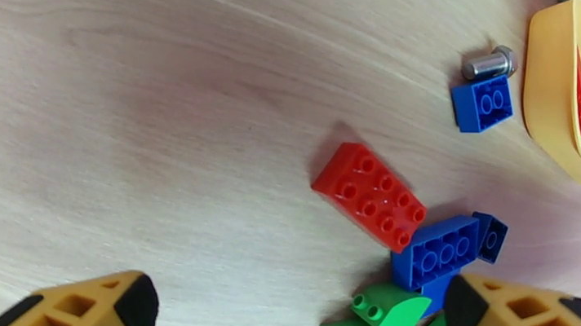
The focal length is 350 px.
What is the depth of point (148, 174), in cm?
14.9
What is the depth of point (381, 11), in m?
0.197
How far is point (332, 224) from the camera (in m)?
0.185
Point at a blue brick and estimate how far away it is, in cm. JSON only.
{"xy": [436, 250], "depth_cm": 19.1}
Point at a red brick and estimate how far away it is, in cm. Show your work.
Pixel: (369, 197)
Endpoints: (353, 220), (392, 171)
Size in pixels = √((392 − 353)² + (220 − 171)²) = 63 px
Actual size ≈ 3.3 cm
Depth = focal length × actual size / size in pixels = 350 × 3.3 / 63 = 18.3 cm
